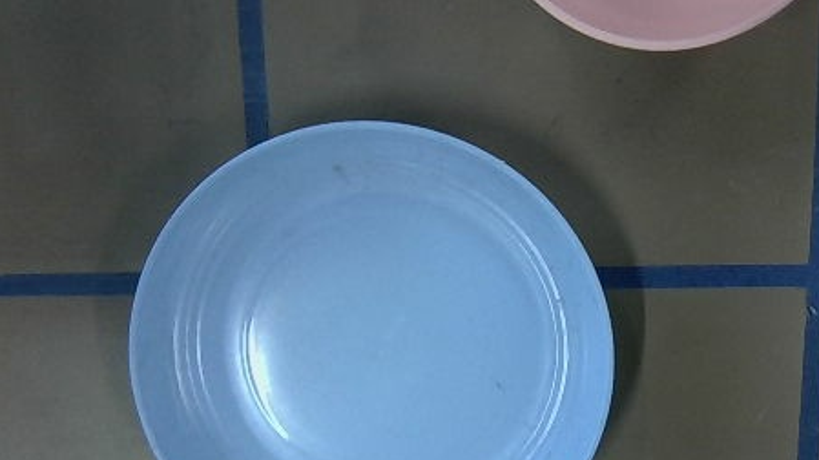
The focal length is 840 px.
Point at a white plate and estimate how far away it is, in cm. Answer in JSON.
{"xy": [371, 336], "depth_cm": 36.9}
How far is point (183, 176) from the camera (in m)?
0.361
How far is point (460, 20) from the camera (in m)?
0.349
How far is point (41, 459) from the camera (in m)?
0.385
